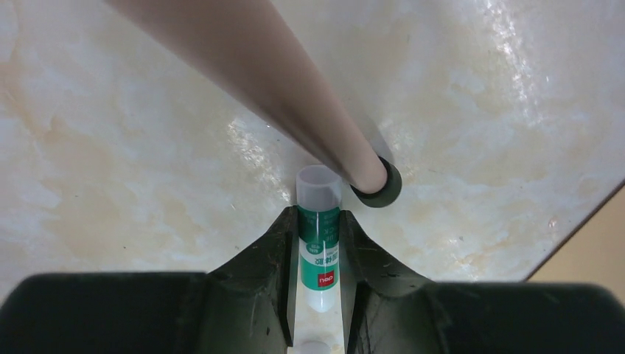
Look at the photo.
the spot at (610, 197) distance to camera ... 0.14 m
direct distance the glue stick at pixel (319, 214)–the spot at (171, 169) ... 0.07 m
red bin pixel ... red bin not found
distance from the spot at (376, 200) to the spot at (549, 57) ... 0.08 m
